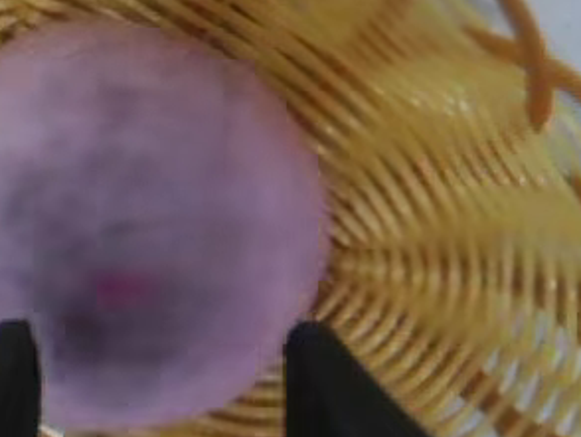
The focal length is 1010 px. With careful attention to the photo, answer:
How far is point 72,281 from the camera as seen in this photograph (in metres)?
0.132

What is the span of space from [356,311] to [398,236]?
1.6 cm

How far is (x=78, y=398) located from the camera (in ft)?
0.451

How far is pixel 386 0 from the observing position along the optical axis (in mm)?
142

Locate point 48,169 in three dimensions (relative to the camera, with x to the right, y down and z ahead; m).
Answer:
(-0.032, -0.006, 0.132)

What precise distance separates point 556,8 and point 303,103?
0.045 metres

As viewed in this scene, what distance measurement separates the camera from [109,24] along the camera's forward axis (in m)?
0.151

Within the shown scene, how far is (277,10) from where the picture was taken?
15.5cm

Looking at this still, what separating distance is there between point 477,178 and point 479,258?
0.048 feet

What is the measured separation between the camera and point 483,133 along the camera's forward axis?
0.151 metres

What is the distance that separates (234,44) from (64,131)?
3.8cm

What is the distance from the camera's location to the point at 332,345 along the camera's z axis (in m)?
0.117

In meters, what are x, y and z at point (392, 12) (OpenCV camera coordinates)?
(0.014, -0.029, 0.144)

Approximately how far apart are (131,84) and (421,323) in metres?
0.069

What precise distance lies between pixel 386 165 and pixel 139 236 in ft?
0.164

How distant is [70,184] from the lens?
5.17 inches

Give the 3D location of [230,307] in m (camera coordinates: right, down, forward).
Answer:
(-0.008, 0.012, 0.138)

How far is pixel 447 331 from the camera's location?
17.5cm
